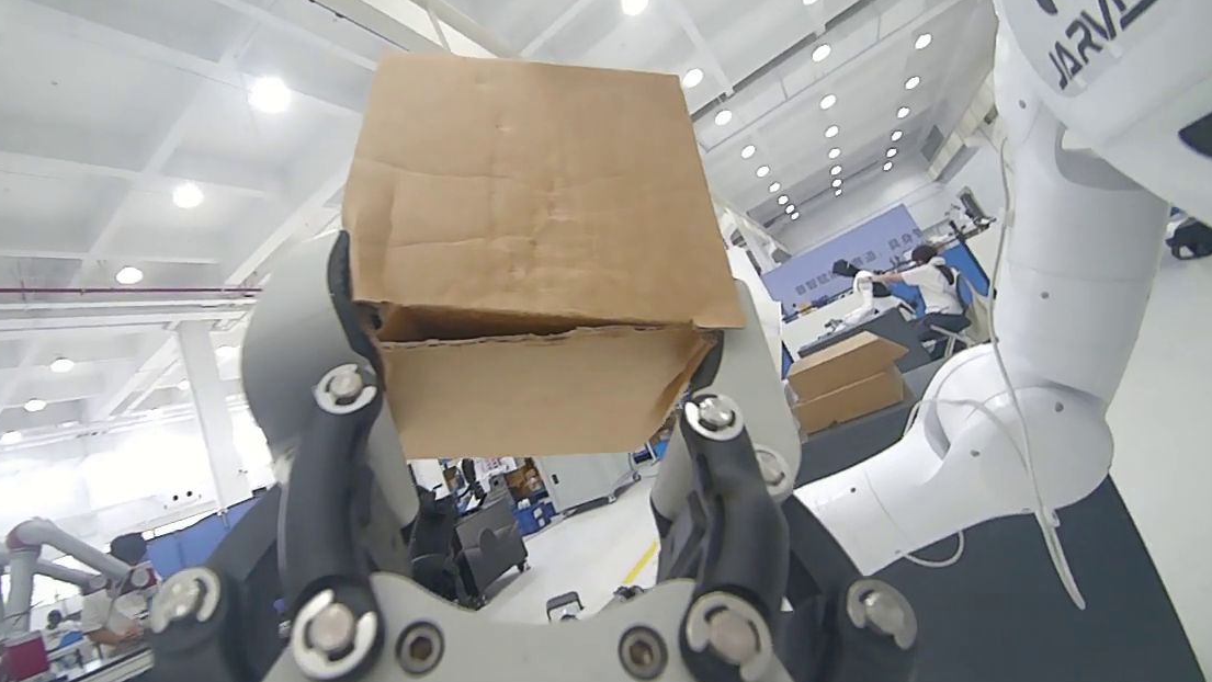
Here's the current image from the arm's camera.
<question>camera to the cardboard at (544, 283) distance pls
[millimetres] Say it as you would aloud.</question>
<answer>One hundred four millimetres</answer>
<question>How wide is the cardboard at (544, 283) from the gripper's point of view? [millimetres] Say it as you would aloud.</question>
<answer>Seventy-seven millimetres</answer>
